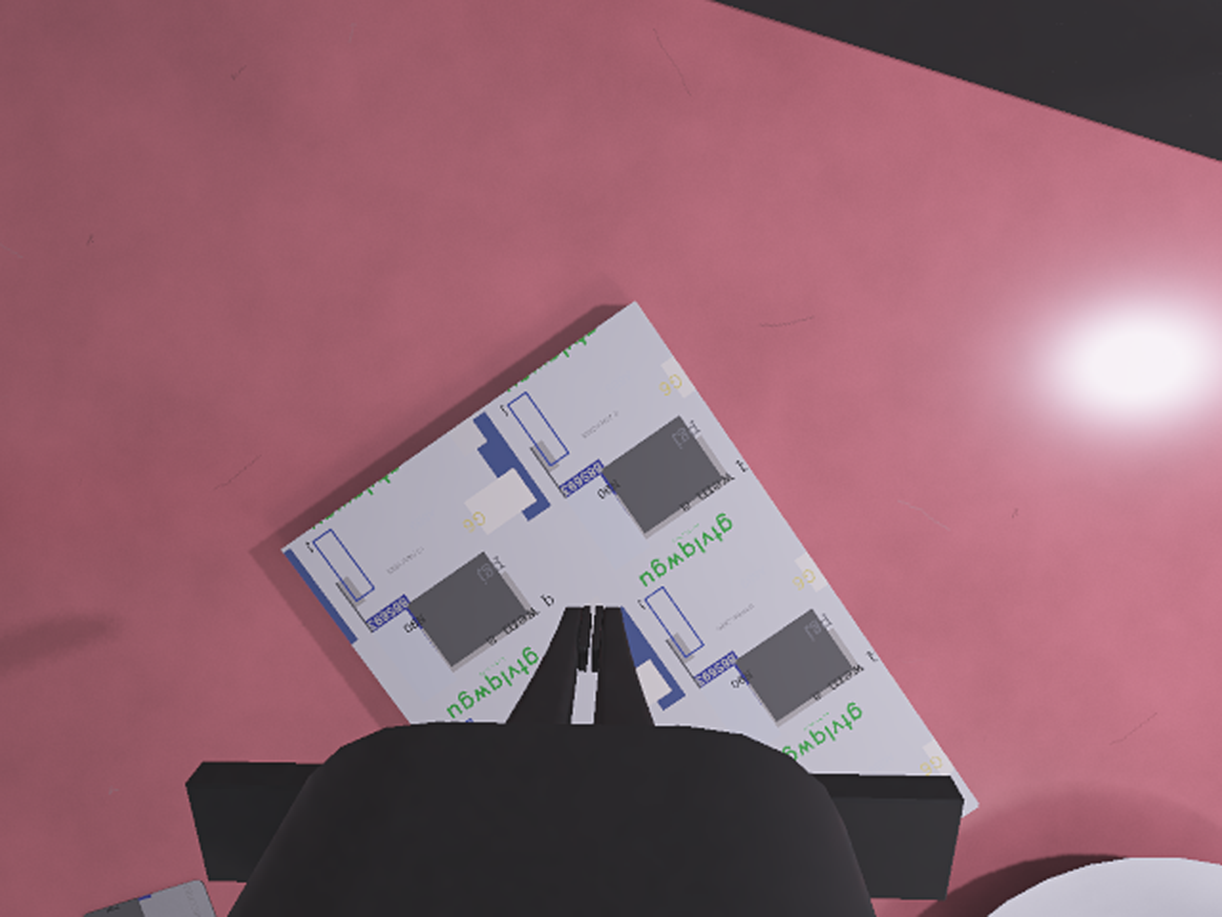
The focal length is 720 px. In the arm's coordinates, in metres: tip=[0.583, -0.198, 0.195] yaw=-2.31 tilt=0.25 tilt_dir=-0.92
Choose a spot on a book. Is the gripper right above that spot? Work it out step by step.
Book: pixel (608, 528)
Spot straight below the gripper: (596, 539)
Offset right in the image ≈ 0.004 m
Offset up in the image ≈ 0.004 m
Image right, in the arm's axes = (cos(yaw), sin(yaw)) = (cos(-2.31), sin(-2.31)) = (-0.674, -0.739)
Image up, in the arm's axes = (-sin(yaw), cos(yaw)) = (0.739, -0.674)
Move = offset right · image right + offset up · image up = 0.004 · (-0.674, -0.739) + 0.004 · (0.739, -0.674) = (0.000, -0.006) m
New position = tip + move = (0.583, -0.198) + (0.000, -0.006) = (0.583, -0.204) m
Length of the move = √(0.000² + (-0.006)²) = 0.006 m
Lined up (within 0.02 m)? 0.006 < 0.02, so yes
